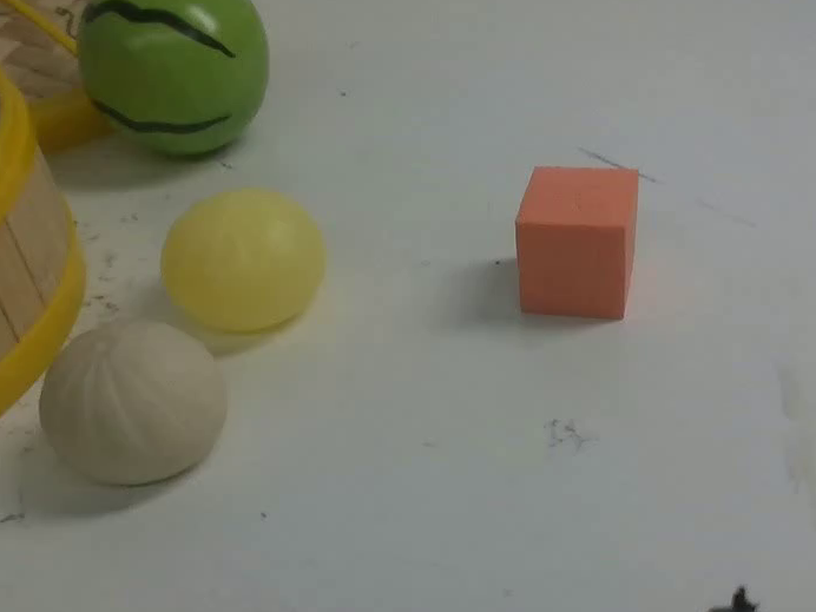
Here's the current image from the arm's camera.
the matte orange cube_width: 3.6 cm
